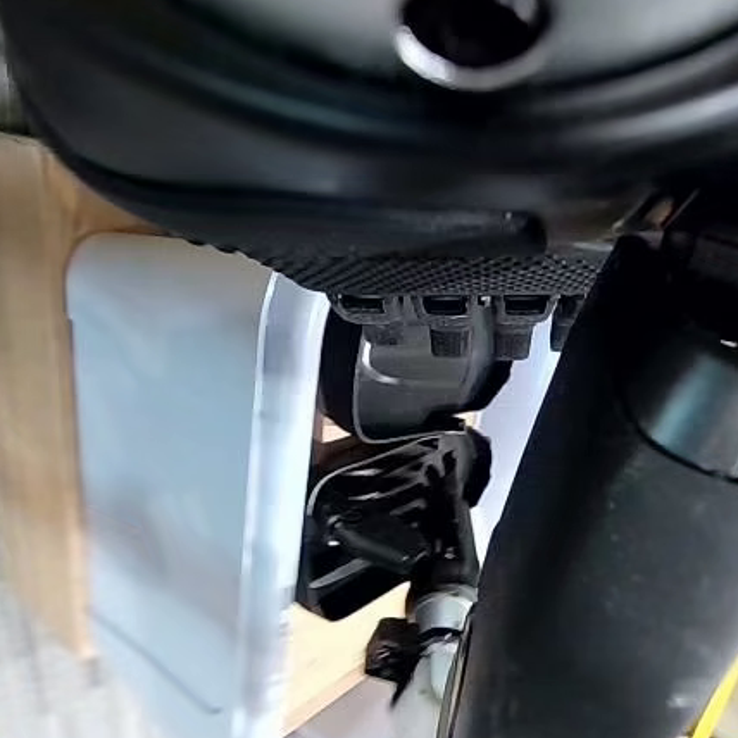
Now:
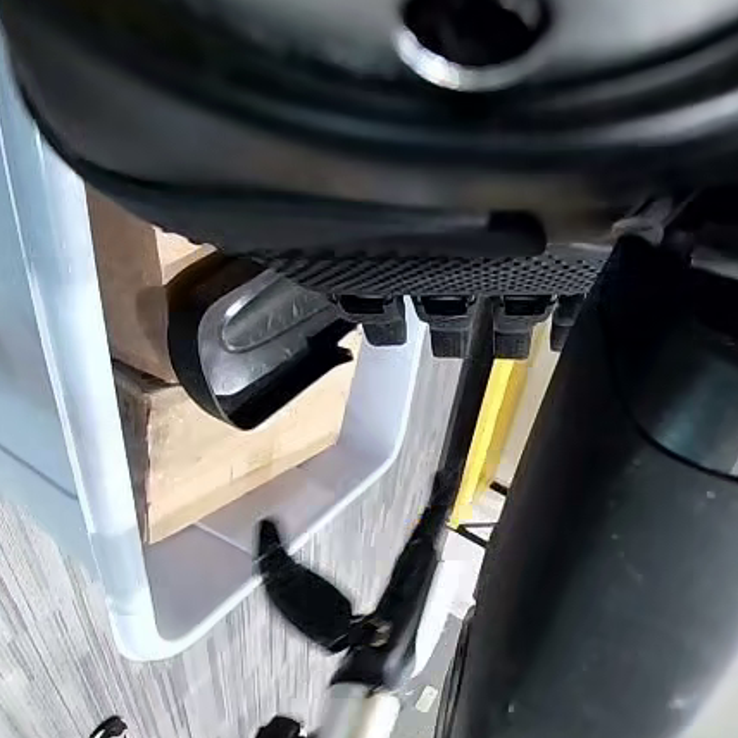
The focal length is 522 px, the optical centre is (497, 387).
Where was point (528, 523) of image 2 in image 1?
on the gripper
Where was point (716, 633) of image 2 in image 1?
on the gripper
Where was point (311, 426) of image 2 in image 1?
hidden
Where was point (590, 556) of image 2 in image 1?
on the gripper
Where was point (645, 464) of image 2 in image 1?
on the gripper
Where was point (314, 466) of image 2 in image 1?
hidden
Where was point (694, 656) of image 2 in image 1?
on the gripper
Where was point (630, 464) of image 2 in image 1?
on the gripper
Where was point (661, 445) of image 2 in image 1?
on the gripper
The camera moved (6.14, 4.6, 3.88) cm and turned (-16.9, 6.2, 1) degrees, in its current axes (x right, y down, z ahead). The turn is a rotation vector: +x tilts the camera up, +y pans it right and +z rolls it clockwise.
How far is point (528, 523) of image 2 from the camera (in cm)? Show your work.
In image 1: it moves with the camera, so can't triangulate
Estimated depth ≈ 7.7 cm
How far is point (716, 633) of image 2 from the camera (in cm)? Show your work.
In image 1: it moves with the camera, so can't triangulate
Estimated depth ≈ 7.2 cm
